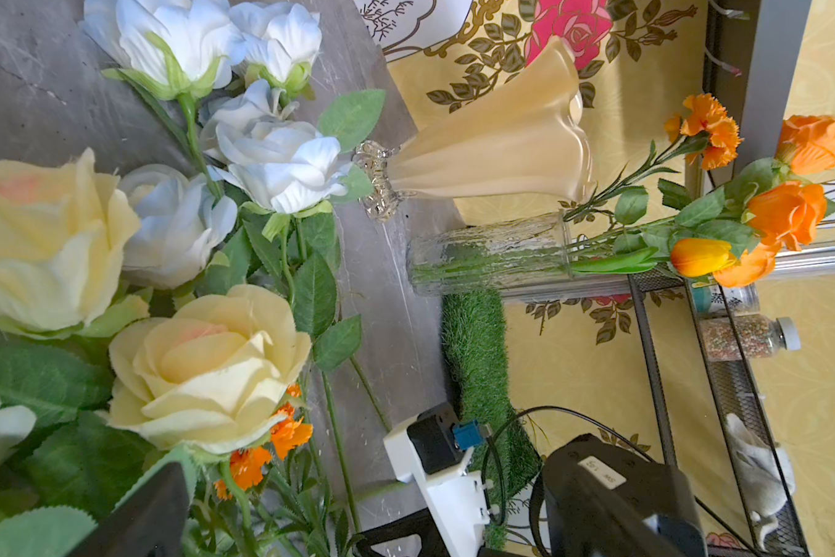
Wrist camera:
The soft cream bloom at pixel (210,365) sits 9cm from the gripper's fingertips.
Only counting the approach direction, the orange fabric rose at pixel (699,257) is forward of the fingertip plane by 26cm.
Measured against the claw, the orange fabric rose at pixel (699,257) lies right.
